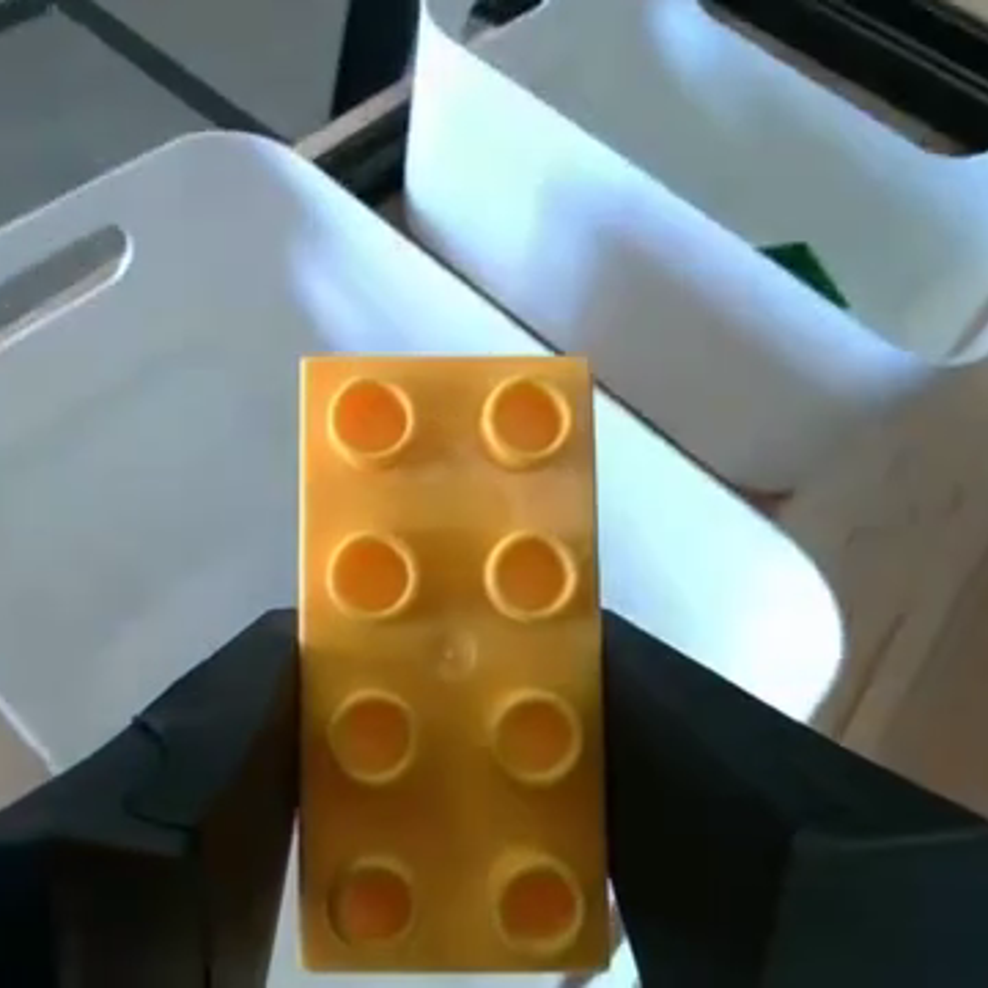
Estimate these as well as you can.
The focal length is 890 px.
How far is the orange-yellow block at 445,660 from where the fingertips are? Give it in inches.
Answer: My estimate: 0.6 in.
